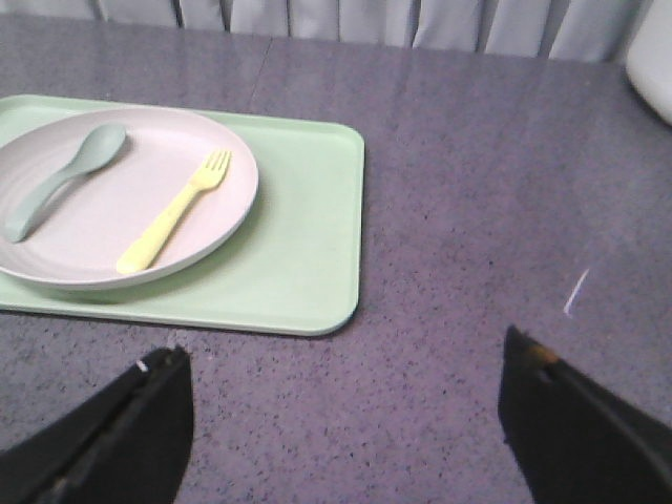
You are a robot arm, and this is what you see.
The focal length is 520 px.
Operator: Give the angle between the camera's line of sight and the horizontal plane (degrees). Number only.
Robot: 46
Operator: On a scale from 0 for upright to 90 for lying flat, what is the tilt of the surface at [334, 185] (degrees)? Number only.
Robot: 89
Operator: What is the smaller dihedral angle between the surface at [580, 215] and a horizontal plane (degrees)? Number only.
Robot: 0
